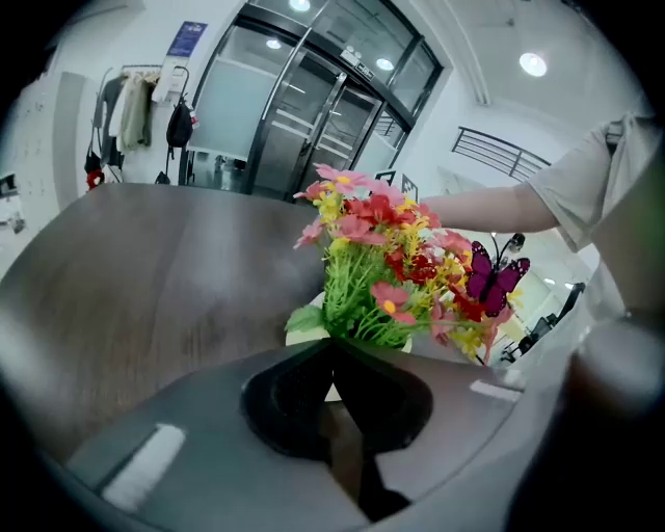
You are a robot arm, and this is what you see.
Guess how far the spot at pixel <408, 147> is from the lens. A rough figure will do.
Approx. 2.6m.
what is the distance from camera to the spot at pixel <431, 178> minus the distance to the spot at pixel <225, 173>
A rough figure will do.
Approx. 1.5m.
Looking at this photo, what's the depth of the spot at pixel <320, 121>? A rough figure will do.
Approx. 1.9m.
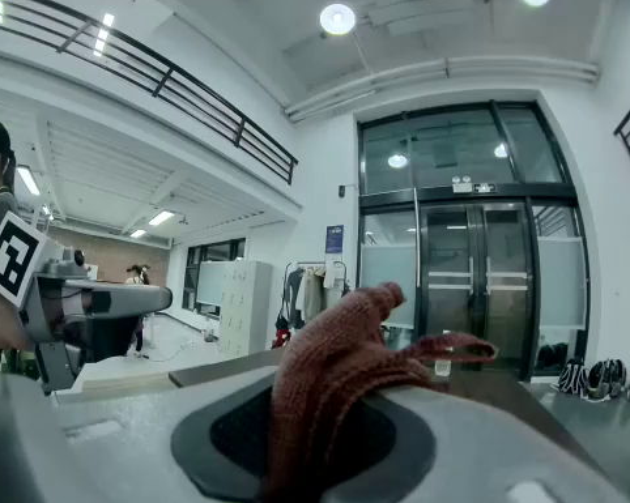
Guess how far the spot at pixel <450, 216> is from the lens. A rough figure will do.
Approx. 2.6m.
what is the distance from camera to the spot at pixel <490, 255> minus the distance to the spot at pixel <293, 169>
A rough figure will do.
Approx. -1.6m.
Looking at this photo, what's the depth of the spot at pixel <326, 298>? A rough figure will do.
Approx. 2.8m.
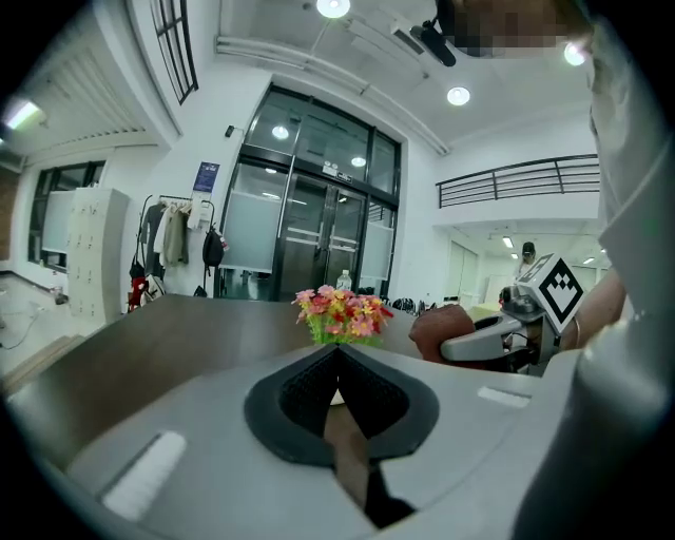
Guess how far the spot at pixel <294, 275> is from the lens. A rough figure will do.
Approx. 2.7m.
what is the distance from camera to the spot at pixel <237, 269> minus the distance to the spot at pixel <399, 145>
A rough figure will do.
Approx. -1.3m.
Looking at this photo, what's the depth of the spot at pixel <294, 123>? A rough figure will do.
Approx. 2.4m.
